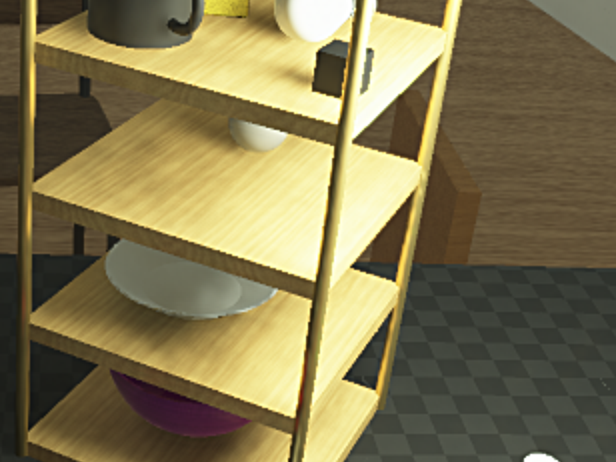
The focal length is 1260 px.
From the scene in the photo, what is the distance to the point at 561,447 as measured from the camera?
130.7cm

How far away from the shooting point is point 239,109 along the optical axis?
942mm

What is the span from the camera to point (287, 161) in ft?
3.81

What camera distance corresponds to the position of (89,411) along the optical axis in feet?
4.03

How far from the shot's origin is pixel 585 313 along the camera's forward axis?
1552 mm

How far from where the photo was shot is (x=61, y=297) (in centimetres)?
115.8

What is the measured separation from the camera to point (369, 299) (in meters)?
1.22

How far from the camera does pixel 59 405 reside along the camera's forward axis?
1.23 m

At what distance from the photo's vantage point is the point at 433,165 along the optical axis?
278.4 centimetres
